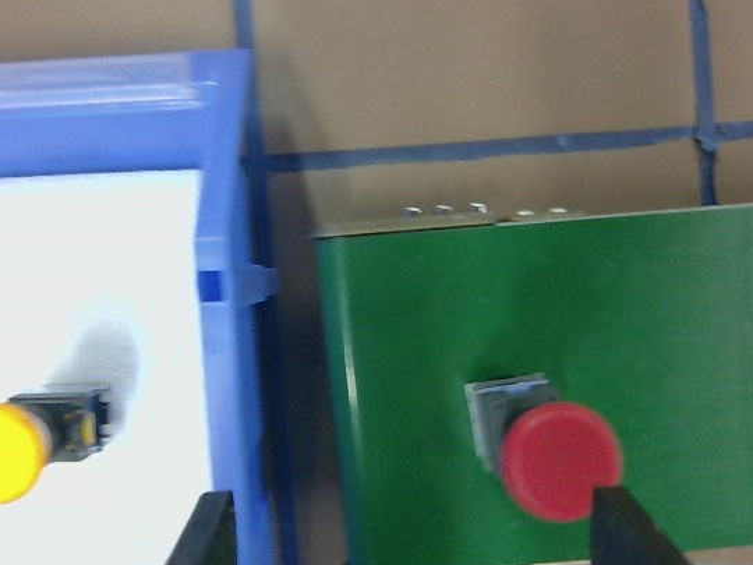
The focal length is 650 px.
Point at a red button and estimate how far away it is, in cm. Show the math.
Position in the image: (561, 451)
Edges: (519, 504), (599, 416)
Size in pixels = sqrt((599 - 519)^2 + (504 - 416)^2) = 119 px
Physical size: about 4.2 cm
Depth = focal length * physical size / size in pixels = 650 * 4.2 / 119 = 22.9 cm
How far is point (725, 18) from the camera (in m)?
0.35
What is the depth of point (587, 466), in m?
0.23
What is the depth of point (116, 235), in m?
0.32
